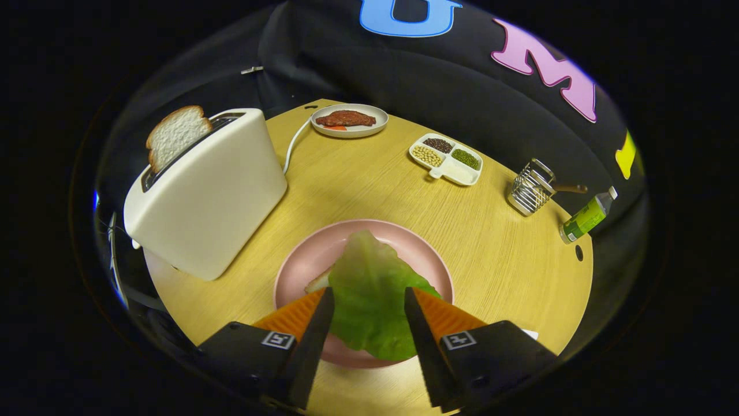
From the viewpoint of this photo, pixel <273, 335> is 0.06 m away.
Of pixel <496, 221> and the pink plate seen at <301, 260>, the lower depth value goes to the pink plate seen at <301, 260>.
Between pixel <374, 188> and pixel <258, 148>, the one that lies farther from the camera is pixel <374, 188>.
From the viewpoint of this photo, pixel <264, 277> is 0.20 m away.
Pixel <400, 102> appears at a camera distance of 0.51 m.
